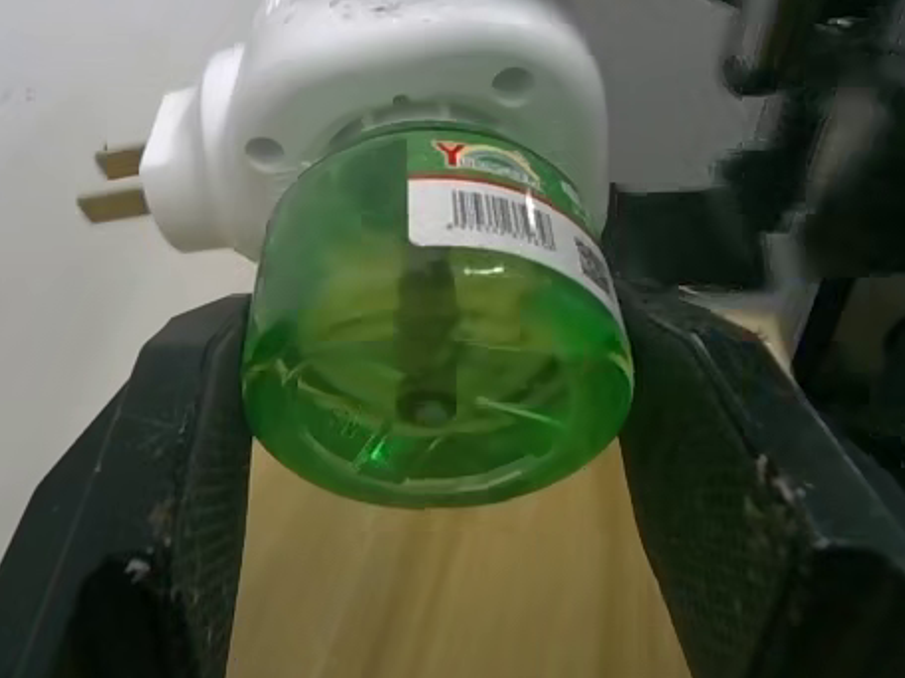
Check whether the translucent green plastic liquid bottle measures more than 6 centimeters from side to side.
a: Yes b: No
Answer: b: No
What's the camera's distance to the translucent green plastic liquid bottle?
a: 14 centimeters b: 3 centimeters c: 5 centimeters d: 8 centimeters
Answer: d: 8 centimeters
